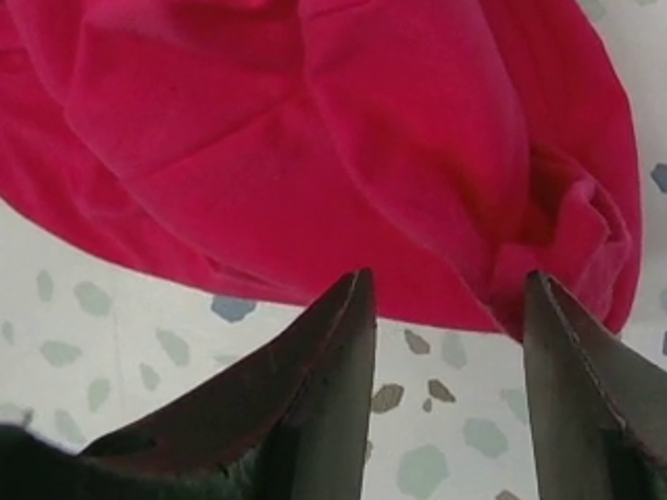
Given 20 centimetres, is the spot at pixel (347, 294) nearer the camera than that? Return a boolean.
True

Given 10 centimetres, is the spot at pixel (580, 209) nearer the camera than that? Return a boolean.
False

Given 50 centimetres, is the spot at pixel (630, 103) nearer the camera than that? Return a boolean.
True

Given 8 centimetres, is the spot at pixel (607, 259) nearer the camera than that? Return a boolean.
False

Given 38 centimetres, is the spot at pixel (609, 242) nearer the camera than that? Return a boolean.
True

Given 10 centimetres, is the spot at pixel (28, 217) nearer the camera than that? Return a boolean.
False

